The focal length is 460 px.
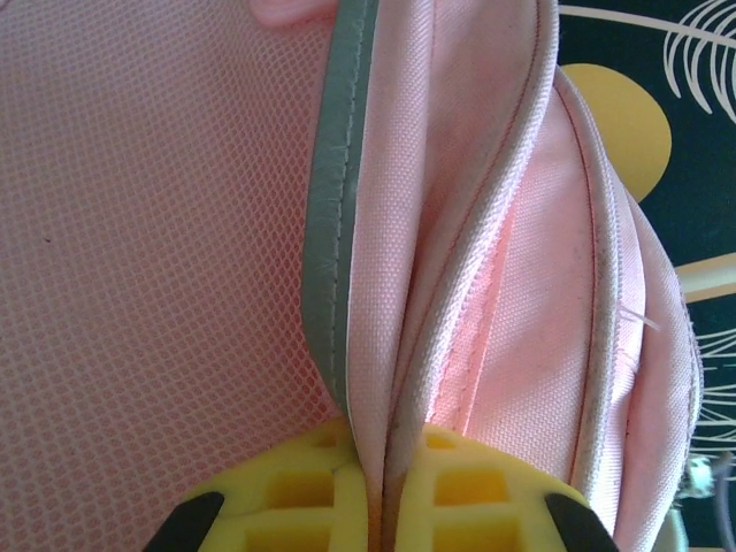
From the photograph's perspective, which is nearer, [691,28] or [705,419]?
[691,28]

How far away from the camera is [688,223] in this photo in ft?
1.54

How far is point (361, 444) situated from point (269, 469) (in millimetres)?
16

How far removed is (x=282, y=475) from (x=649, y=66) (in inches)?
21.09

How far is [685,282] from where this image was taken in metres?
0.48

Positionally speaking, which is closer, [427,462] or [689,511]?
[427,462]

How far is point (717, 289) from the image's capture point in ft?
1.55

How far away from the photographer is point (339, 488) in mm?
66

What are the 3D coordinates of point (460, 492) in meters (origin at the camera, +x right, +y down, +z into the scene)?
(0.015, 0.033, 0.070)

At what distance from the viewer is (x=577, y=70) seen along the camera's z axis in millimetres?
474

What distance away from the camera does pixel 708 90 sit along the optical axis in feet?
1.42

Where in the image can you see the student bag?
(483, 288)

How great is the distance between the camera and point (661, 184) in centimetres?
47.0

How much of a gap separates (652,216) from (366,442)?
0.52 m

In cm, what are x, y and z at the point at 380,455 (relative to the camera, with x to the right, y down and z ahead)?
(0.2, 2.8, 7.2)

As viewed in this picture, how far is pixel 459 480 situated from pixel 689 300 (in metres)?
0.53

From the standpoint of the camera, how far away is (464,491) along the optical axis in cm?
7.0
